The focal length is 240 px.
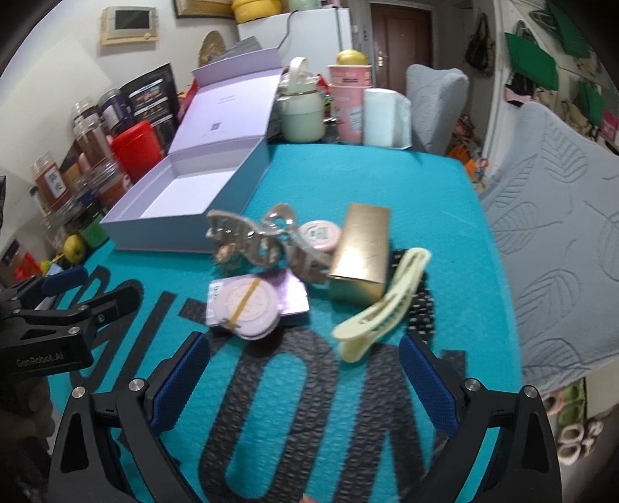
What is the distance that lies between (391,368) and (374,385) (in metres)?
0.02

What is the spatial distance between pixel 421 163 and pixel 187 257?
1.274 ft

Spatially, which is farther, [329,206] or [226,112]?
[226,112]

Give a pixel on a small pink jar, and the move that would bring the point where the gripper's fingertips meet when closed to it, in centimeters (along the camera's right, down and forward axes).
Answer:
(319, 236), offset (1.4, -6.4, 10.6)

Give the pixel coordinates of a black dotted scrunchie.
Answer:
[420, 306]

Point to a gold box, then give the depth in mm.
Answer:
[364, 252], 195 mm

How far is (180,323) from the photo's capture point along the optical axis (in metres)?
0.21

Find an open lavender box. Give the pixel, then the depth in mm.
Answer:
[186,194], 375 mm

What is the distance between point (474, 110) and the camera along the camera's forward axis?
56.51 inches

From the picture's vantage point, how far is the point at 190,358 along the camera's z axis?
0.09 metres

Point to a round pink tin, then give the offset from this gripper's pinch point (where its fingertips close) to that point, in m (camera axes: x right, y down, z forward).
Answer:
(248,306), offset (-0.046, -0.003, 0.053)

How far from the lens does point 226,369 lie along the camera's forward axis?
0.18m

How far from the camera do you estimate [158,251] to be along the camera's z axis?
0.934ft

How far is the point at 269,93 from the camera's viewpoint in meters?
0.38

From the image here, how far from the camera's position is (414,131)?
0.55 m

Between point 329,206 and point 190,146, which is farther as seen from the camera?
point 190,146

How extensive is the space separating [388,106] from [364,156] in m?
0.11

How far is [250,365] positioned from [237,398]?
0.03m

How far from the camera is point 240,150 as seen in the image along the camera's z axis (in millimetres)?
384

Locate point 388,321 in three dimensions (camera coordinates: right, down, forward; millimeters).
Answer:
(66, 45, 177)

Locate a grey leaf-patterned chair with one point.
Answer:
(561, 252)

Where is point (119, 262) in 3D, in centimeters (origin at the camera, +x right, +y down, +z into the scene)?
(-28.3, -0.3, 28.4)

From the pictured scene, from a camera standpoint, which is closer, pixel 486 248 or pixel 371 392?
pixel 371 392
